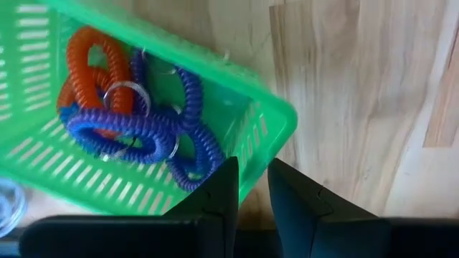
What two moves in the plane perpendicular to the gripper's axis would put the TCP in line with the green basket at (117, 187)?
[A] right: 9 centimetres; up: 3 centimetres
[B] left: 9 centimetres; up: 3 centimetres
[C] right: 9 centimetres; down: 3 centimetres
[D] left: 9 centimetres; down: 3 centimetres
D

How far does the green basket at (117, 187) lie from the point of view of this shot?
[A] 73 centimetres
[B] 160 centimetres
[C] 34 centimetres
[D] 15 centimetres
D

